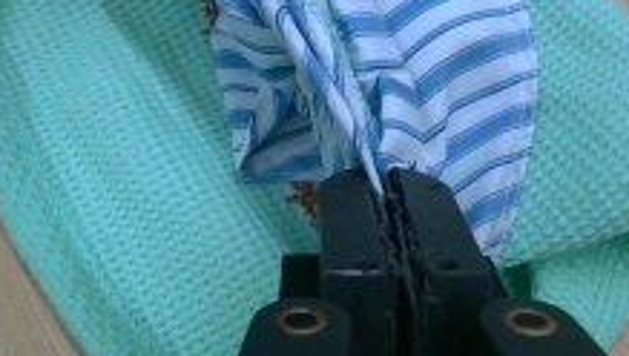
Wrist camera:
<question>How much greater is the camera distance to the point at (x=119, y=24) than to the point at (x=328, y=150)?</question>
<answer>48 mm</answer>
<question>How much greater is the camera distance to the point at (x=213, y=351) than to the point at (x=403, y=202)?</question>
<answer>33 mm</answer>
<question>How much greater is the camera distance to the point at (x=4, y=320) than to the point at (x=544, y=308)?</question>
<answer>50 mm</answer>
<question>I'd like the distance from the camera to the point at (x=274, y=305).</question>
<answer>72 mm</answer>
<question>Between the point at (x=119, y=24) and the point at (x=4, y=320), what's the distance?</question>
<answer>73 mm</answer>
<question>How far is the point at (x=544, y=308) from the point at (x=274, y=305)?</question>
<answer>32 mm</answer>
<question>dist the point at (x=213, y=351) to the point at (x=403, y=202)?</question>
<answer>56 mm</answer>
